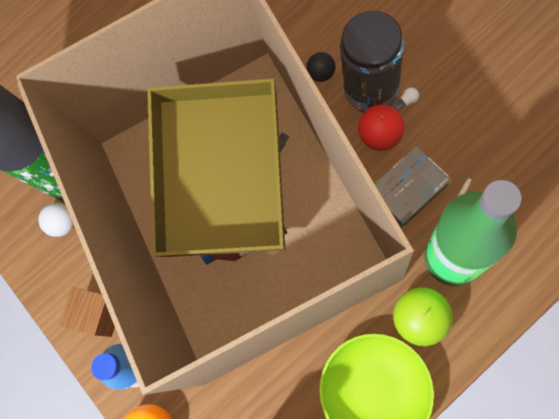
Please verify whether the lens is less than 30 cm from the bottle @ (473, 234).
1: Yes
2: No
2: No
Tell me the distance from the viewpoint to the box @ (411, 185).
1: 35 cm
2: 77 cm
2: 77 cm
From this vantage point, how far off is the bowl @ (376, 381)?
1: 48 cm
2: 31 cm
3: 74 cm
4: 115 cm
3: 74 cm
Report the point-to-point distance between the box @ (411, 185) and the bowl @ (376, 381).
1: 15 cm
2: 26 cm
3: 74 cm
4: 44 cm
2: 26 cm
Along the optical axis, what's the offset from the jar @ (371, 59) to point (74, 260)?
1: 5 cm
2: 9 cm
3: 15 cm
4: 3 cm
3: 15 cm
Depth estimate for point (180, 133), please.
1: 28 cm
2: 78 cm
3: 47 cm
2: 78 cm
